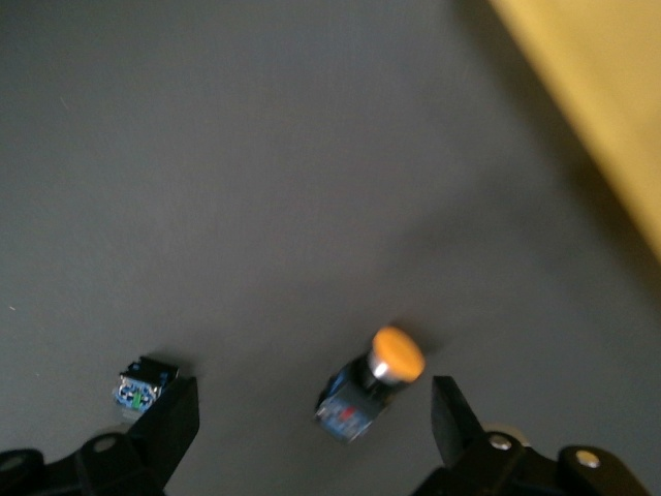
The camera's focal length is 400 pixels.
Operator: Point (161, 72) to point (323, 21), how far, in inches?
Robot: 4.3in.
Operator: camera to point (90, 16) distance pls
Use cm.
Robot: 24.9cm.
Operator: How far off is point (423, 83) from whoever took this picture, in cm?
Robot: 24.1cm.
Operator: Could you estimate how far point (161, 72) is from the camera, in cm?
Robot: 25.4cm.
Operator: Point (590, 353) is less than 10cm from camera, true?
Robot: No.
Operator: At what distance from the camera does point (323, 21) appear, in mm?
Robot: 238mm.
